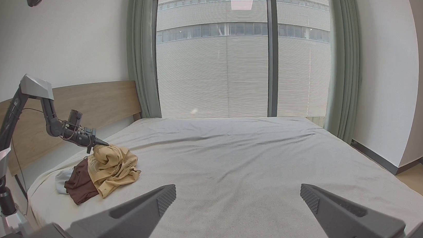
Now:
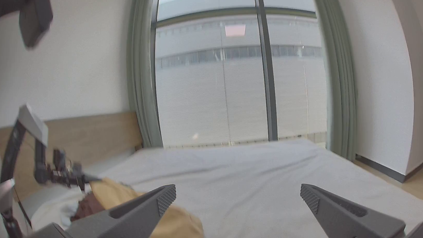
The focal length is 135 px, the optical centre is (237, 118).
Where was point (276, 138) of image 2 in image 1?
[275, 116]
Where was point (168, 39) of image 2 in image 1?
[171, 10]
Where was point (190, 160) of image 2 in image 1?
[188, 130]
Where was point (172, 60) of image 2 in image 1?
[174, 33]
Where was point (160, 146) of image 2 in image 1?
[159, 117]
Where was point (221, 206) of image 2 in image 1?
[216, 172]
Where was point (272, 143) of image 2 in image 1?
[271, 118]
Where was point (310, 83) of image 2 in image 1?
[314, 64]
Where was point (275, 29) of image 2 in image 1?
[283, 8]
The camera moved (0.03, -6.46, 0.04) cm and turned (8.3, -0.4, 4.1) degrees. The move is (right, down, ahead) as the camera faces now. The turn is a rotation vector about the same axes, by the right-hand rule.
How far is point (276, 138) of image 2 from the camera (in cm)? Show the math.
In image 1: (275, 116)
Lens distortion: small
Corrected for the turn = (275, 116) rotated by (-8.3, 0.4, -4.1) degrees = (277, 133)
Disparity in y = 133 − 138 = -5 px, too small to triangulate
Depth ≈ 149.2 cm
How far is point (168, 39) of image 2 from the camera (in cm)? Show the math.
In image 1: (171, 10)
Lens distortion: too large to triangulate
Depth ≈ 148.5 cm
